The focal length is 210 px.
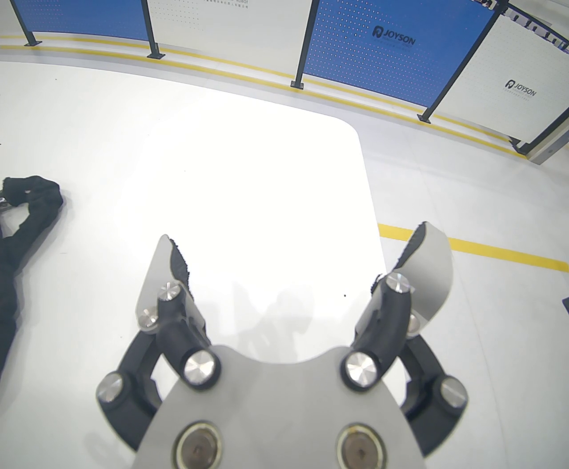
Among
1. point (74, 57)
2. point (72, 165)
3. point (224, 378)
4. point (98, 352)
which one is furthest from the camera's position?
point (74, 57)

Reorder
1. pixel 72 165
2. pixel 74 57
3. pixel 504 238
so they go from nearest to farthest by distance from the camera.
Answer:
1. pixel 72 165
2. pixel 504 238
3. pixel 74 57

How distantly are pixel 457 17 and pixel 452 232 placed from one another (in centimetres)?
187.9

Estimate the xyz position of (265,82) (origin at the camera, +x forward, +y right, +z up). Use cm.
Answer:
(213.8, -19.0, 148.4)

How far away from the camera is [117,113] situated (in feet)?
1.03

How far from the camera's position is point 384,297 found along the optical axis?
7.7 cm

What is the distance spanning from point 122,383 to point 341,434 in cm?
6.8

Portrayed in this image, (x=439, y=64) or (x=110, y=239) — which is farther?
(x=439, y=64)

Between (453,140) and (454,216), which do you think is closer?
(454,216)

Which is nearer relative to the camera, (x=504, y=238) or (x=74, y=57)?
(x=504, y=238)

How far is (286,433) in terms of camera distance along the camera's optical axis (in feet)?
0.15

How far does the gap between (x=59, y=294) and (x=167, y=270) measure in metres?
0.17

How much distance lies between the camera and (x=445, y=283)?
82 millimetres

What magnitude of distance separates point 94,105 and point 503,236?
236.9cm

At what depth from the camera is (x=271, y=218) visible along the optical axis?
26.3 cm

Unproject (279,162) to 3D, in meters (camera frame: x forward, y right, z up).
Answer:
(0.324, -0.006, 0.098)

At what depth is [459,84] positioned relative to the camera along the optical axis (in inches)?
79.40

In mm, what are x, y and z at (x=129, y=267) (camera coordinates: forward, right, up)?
(199, -150, -40)

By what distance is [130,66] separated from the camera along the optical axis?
1.90 m

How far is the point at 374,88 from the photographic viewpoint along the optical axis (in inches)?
87.72

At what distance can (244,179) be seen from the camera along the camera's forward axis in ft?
0.95

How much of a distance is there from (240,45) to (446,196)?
2.34 metres

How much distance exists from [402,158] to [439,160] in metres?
0.42
